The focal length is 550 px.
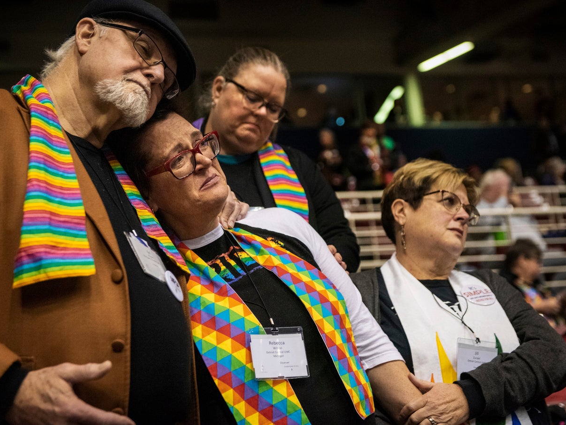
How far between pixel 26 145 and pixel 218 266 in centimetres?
68

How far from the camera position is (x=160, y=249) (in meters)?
1.58

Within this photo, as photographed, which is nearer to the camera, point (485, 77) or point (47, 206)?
point (47, 206)

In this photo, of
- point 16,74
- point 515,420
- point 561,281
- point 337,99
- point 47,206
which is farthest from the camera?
point 337,99

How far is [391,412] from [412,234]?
2.50 ft

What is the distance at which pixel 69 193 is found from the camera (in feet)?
4.29

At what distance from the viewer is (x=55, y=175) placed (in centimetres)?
131

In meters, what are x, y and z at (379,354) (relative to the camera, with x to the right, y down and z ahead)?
(0.33, 0.48, 1.86)

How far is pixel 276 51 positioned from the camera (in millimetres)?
10609

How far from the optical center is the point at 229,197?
2049 mm

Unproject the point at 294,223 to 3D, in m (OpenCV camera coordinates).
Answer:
(0.04, 0.04, 1.95)

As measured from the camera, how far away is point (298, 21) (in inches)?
405

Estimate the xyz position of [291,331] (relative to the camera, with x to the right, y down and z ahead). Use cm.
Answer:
(2, 35, 162)

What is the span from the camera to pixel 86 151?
1.57m

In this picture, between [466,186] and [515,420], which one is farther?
[466,186]

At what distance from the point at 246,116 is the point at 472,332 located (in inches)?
50.2

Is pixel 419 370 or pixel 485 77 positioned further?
pixel 485 77

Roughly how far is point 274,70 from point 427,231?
3.17 feet

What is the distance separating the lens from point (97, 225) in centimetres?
132

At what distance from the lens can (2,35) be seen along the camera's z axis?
921cm

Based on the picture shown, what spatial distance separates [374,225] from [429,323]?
392cm

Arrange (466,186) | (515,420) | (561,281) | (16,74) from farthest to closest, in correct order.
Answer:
(16,74) → (561,281) → (466,186) → (515,420)

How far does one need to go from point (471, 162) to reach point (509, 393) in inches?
389
